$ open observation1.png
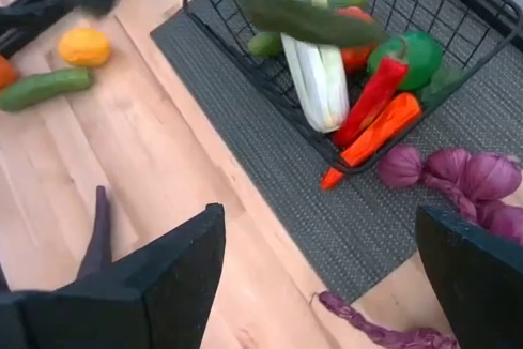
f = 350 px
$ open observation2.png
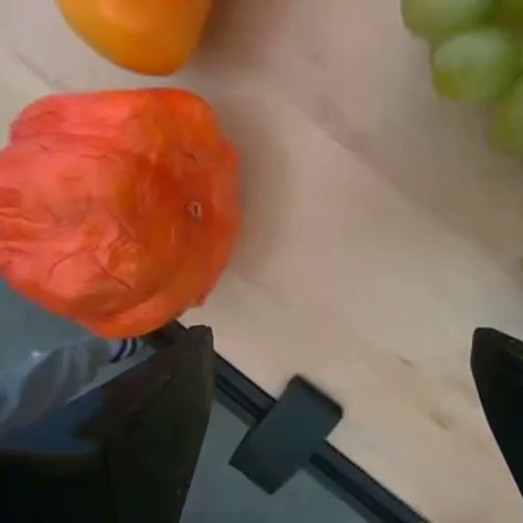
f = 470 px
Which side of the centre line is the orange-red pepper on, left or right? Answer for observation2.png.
left
